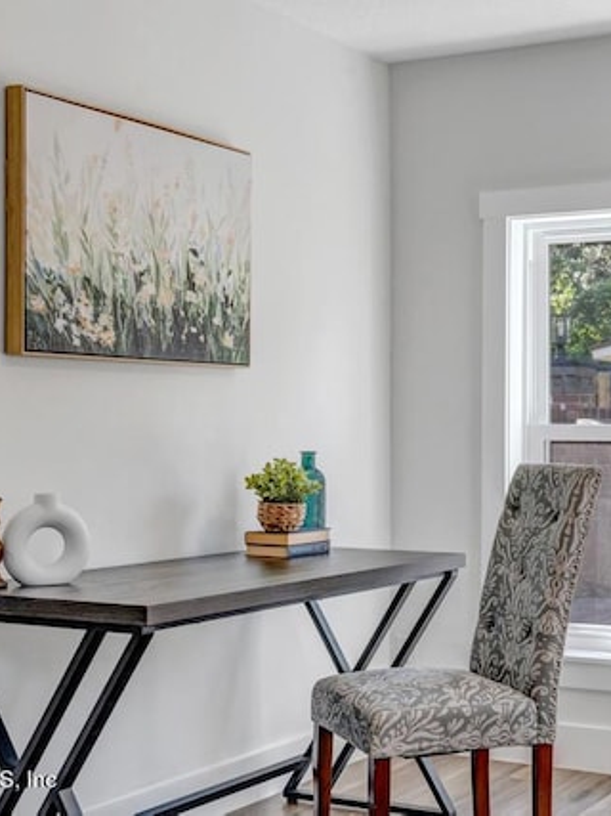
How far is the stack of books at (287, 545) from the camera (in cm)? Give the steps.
Opposite edges: (244, 545), (330, 543)
Physical span ≈ 24.4 cm
Span in the image = sqrt((330 - 244)^2 + (545 - 543)^2) = 86 px
Focal length ≈ 1360 px
Distance = focal length * physical span / span in the image = 1360 * 24.4 / 86 = 385.9 cm
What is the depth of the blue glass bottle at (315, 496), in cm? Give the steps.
Opposite edges: (312, 450), (315, 529)
Physical span ≈ 23.6 cm
Span in the image = sqrt((315 - 312)^2 + (529 - 450)^2) = 79 px
Distance = focal length * physical span / span in the image = 1360 * 23.6 / 79 = 406.3 cm
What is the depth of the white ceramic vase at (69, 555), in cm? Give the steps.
Opposite edges: (45, 492), (45, 586)
Physical span ≈ 21.0 cm
Span in the image = 586 - 492 = 94 px
Distance = focal length * physical span / span in the image = 1360 * 21.0 / 94 = 303.8 cm
